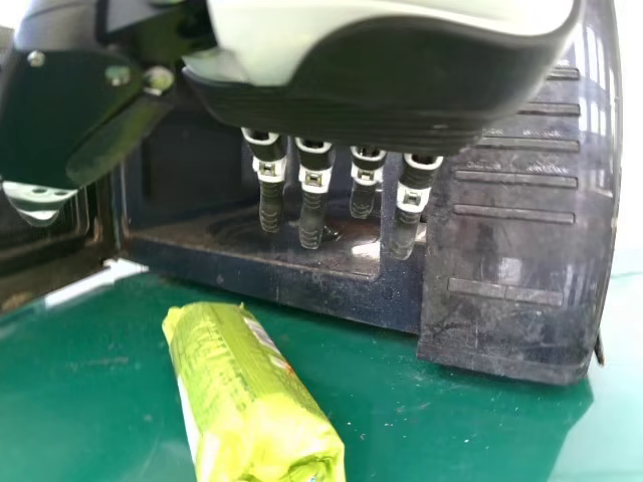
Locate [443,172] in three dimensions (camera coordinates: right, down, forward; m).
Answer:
(0.054, -0.036, 0.208)

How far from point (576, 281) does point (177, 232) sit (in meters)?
0.38

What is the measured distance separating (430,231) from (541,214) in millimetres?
64

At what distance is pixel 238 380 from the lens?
0.486 ft

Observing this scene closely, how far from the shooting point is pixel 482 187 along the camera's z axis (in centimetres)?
19.9

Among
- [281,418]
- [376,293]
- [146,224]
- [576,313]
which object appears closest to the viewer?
[281,418]

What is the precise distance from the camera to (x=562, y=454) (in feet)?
0.52

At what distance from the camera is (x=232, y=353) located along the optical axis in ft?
0.55

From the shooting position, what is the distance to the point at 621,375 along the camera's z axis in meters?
0.21

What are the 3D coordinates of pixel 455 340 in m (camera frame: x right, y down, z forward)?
(0.066, 0.065, 0.223)

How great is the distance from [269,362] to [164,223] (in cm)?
31.4

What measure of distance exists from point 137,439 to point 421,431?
0.16 m

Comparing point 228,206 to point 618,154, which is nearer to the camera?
point 618,154

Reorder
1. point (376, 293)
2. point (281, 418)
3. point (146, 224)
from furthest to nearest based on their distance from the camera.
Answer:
point (146, 224), point (376, 293), point (281, 418)

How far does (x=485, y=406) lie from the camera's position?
0.671 ft

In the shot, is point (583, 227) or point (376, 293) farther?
point (376, 293)

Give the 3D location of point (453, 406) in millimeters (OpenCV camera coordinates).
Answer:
(63, 102, 207)

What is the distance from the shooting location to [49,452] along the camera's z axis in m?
0.14

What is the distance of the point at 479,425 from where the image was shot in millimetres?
190

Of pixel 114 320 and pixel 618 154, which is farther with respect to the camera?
pixel 114 320

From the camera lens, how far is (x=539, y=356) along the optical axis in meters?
0.20

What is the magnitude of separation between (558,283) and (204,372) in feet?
0.62

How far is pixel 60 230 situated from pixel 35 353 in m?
0.13
